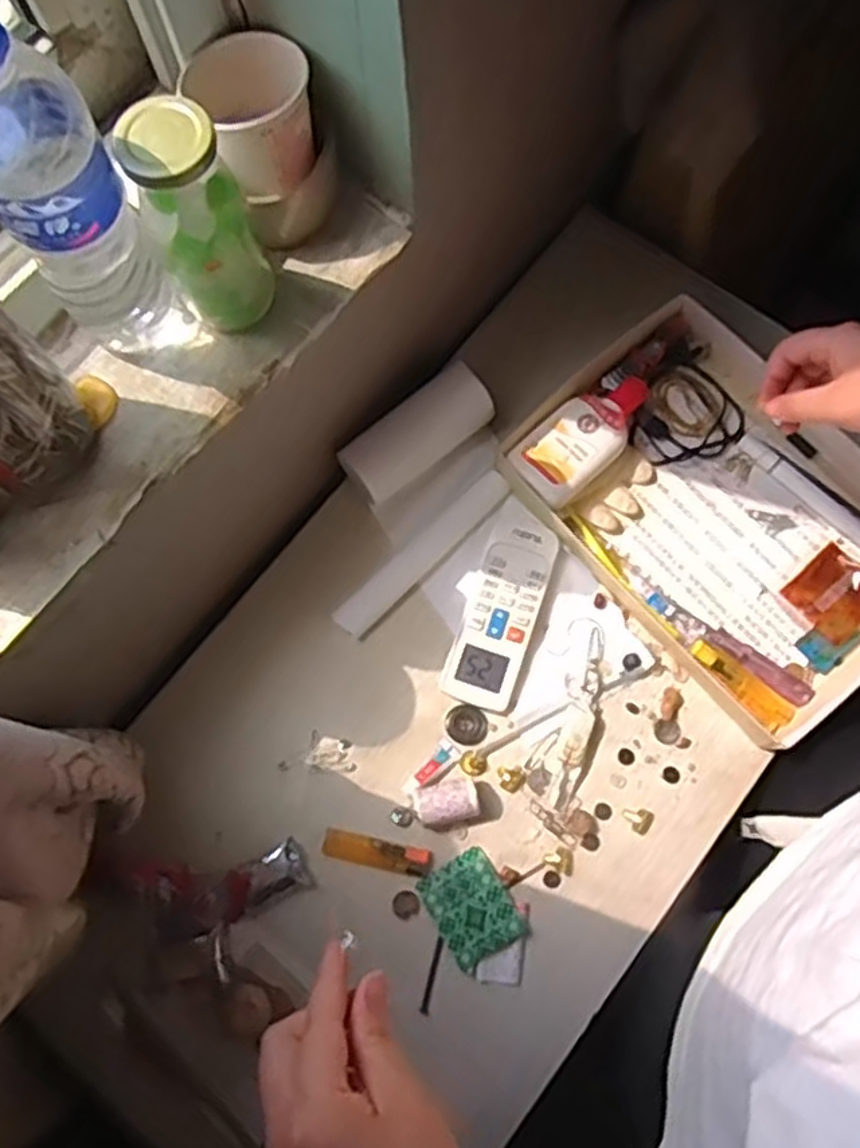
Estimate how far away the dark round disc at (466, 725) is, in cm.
65.7
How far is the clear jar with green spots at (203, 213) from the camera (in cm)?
47.5
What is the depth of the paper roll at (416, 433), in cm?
69.6
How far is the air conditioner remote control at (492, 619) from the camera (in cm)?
67.5
